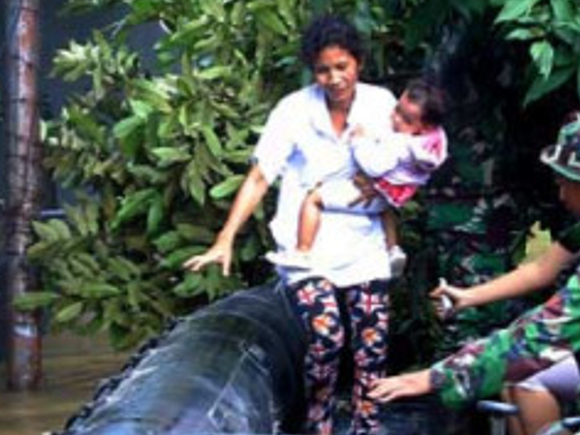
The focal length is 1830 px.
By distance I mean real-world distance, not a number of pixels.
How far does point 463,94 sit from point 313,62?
4.52 ft

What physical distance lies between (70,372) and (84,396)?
91cm

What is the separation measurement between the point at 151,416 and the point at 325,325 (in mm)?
1330

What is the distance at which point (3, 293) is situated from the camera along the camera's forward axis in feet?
37.9

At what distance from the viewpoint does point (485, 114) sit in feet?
27.3

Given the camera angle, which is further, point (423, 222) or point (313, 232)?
point (423, 222)

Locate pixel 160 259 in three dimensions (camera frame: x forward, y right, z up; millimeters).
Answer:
(9061, -634, -206)

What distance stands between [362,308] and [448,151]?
1.41 metres

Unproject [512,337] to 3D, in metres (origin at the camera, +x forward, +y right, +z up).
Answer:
(5.59, 0.68, -0.37)

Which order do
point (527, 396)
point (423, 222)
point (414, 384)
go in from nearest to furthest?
1. point (414, 384)
2. point (527, 396)
3. point (423, 222)

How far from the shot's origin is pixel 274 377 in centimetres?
726

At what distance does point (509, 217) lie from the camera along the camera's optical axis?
27.3 feet

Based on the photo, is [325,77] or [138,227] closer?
[325,77]

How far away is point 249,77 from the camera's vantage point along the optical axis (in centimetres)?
913

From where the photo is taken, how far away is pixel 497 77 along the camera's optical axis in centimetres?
827

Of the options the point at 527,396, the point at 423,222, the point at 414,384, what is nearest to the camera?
the point at 414,384

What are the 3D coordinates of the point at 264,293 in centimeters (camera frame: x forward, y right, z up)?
(840, -12, -35)

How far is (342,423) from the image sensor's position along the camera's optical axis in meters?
7.51

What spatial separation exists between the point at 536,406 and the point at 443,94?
4.23ft

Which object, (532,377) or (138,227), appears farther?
(138,227)

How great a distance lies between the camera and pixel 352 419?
7335mm

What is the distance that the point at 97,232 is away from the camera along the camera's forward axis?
31.0 feet

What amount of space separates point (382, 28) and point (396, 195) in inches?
67.0
